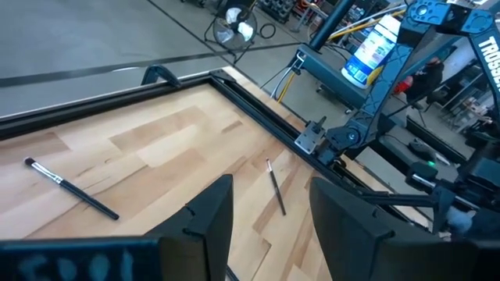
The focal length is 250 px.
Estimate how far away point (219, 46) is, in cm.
321.9
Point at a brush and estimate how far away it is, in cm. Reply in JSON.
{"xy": [72, 186], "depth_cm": 31.4}
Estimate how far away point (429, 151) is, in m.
0.912
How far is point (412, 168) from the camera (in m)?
0.453
